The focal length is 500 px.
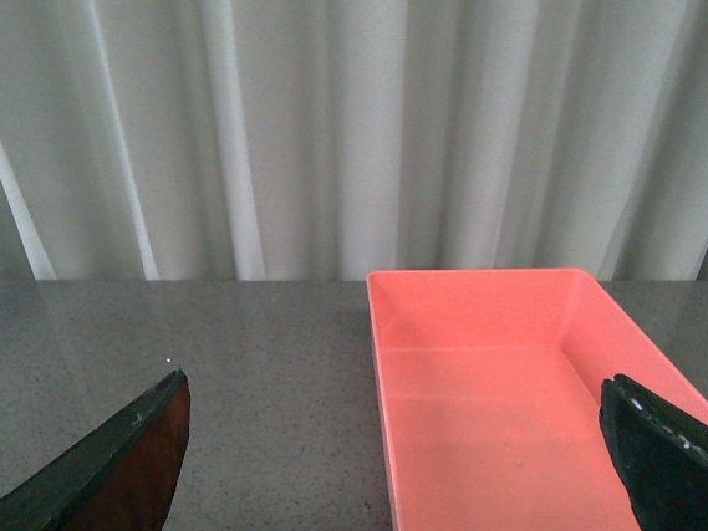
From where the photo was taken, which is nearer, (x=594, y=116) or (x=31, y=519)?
(x=31, y=519)

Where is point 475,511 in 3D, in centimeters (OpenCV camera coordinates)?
(9.8, 19.8, 39.2)

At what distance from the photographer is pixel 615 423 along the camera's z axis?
9.5 centimetres

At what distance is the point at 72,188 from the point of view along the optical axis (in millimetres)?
680

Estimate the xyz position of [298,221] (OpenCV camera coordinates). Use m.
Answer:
(-0.080, -0.062, 0.705)

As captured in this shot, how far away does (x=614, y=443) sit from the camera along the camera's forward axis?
0.096 meters

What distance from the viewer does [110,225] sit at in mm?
727

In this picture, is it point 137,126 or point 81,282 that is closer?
point 137,126

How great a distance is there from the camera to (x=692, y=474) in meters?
0.076

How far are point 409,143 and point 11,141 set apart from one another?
1.653 ft

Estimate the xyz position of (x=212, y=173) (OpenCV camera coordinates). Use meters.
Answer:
(-0.197, -0.128, 0.689)

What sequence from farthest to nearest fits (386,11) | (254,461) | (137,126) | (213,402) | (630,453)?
(137,126) > (386,11) > (213,402) > (254,461) > (630,453)

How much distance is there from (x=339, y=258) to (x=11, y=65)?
476 mm

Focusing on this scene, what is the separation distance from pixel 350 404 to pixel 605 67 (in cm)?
49.4

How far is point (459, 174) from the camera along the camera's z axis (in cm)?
67.8

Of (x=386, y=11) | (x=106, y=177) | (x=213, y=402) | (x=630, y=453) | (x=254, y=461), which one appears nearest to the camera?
(x=630, y=453)

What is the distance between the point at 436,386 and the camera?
0.522 metres

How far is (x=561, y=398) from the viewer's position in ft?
1.663

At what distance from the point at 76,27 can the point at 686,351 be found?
81.6cm

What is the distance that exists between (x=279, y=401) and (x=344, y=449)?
0.302 ft

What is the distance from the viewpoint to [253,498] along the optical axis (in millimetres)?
404

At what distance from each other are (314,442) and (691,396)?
31.2cm
